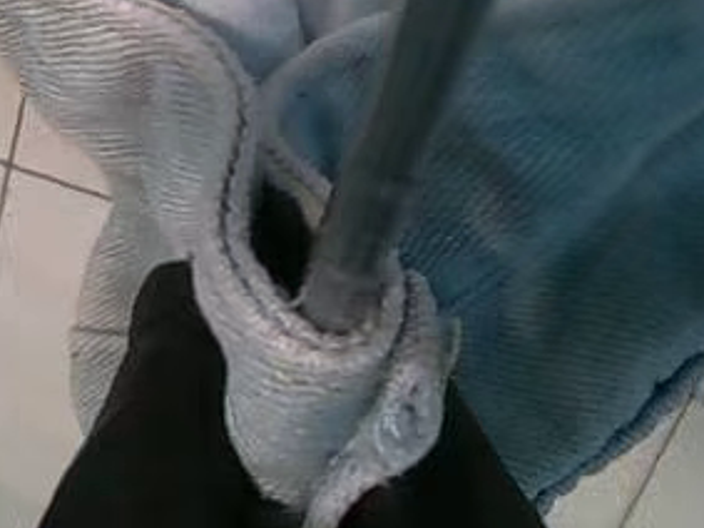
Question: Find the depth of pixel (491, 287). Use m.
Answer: 0.112

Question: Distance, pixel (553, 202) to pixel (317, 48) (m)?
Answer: 0.036

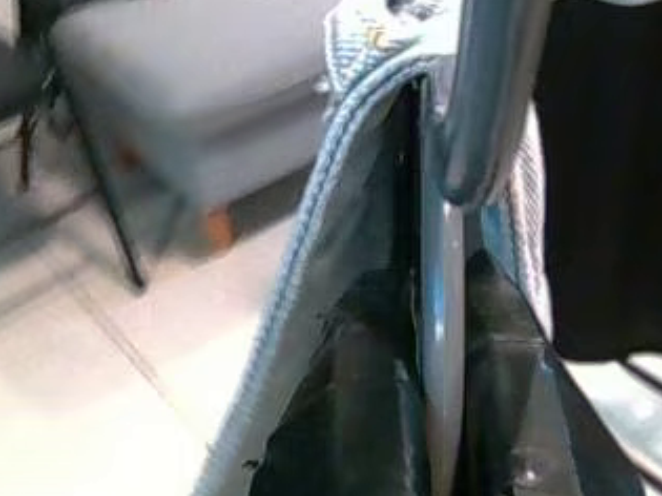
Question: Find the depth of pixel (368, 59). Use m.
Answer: 0.091

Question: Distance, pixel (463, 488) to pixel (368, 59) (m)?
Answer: 0.046

